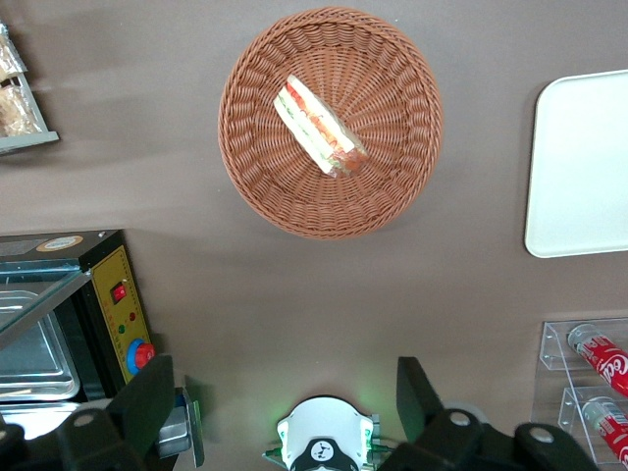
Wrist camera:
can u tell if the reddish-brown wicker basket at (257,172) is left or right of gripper Left
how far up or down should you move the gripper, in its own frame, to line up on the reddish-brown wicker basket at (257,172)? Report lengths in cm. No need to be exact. Up 9 centimetres
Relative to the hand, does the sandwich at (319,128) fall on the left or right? Right
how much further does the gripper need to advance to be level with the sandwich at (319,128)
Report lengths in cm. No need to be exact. About 31 centimetres
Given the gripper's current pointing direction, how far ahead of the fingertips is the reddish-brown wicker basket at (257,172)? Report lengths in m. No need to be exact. About 0.41 metres
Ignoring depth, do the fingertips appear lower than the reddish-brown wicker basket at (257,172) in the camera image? Yes
